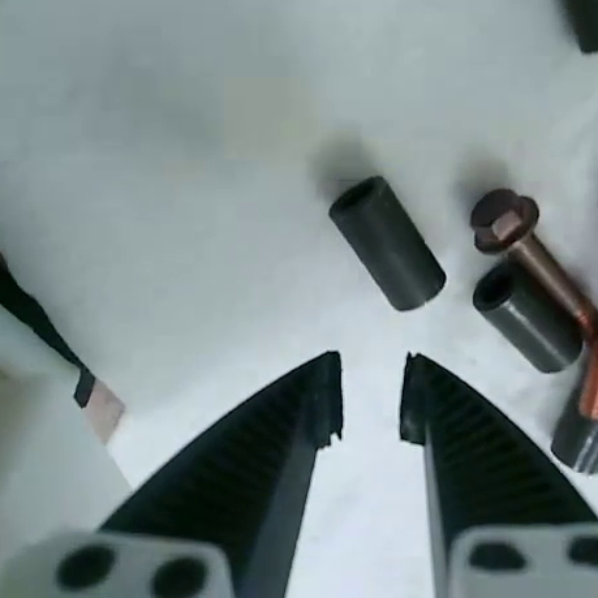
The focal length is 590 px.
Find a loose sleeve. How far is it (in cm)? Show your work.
Location: (388, 242)
Edges: (350, 187), (429, 300)
Size in pixels = sqrt((429 - 350)^2 + (300 - 187)^2) = 138 px
True size: about 4.0 cm
Distance = focal length * true size / size in pixels = 590 * 4.0 / 138 = 17.1 cm
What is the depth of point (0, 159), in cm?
14.0
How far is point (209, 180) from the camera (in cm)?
15.9
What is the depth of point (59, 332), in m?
0.16
